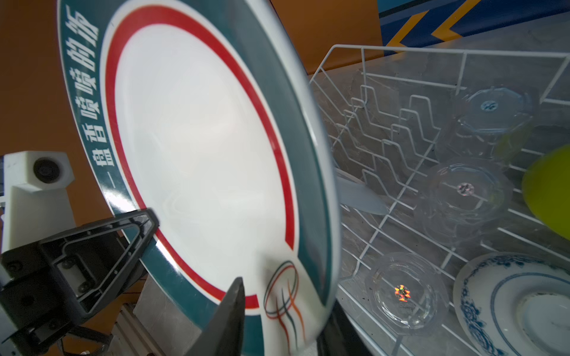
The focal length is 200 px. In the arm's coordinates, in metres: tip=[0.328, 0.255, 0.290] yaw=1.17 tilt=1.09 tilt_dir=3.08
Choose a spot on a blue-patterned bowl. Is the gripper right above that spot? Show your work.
Blue-patterned bowl: at (508, 302)
Going straight down, the gripper lands at: (275, 286)
Error right in the picture ≈ 0.121 m
Error up in the picture ≈ -0.011 m
Picture right, in the arm's axes = (cos(yaw), sin(yaw)) = (cos(1.17), sin(1.17)) = (0.390, 0.921)
Picture up, in the arm's axes = (-sin(yaw), cos(yaw)) = (-0.921, 0.390)
Move = error right × picture right + error up × picture up = 0.121 × (0.390, 0.921) + (-0.011) × (-0.921, 0.390) = (0.057, 0.107) m
Goal = tip + move = (0.328, 0.255) + (0.057, 0.107) = (0.385, 0.362) m
Length of the move = √(0.057² + 0.107²) = 0.121 m
Lined up (within 0.02 m)? 0.121 ≥ 0.02, so no
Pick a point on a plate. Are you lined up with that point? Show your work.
Plate: at (200, 138)
Going straight down, the gripper lands at: (275, 286)
Error right in the picture ≈ -0.019 m
Error up in the picture ≈ 0.062 m
Picture right, in the arm's axes = (cos(yaw), sin(yaw)) = (cos(1.17), sin(1.17)) = (0.390, 0.921)
Picture up, in the arm's axes = (-sin(yaw), cos(yaw)) = (-0.921, 0.390)
Move = error right × picture right + error up × picture up = -0.019 × (0.390, 0.921) + 0.062 × (-0.921, 0.390) = (-0.065, 0.007) m
Goal = tip + move = (0.328, 0.255) + (-0.065, 0.007) = (0.263, 0.262) m
Length of the move = √((-0.065)² + 0.007²) = 0.065 m
Lined up (within 0.02 m)? 0.065 ≥ 0.02, so no
